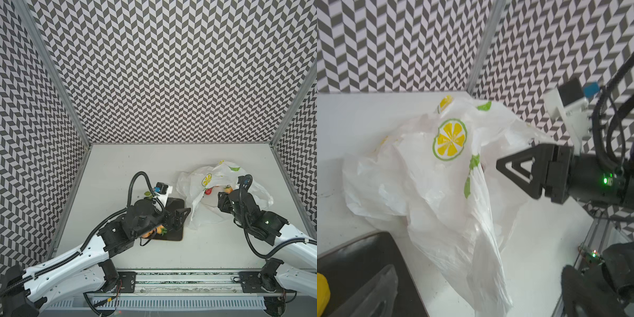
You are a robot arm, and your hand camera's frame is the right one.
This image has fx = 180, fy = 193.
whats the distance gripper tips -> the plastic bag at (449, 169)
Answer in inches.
about 6.5 inches
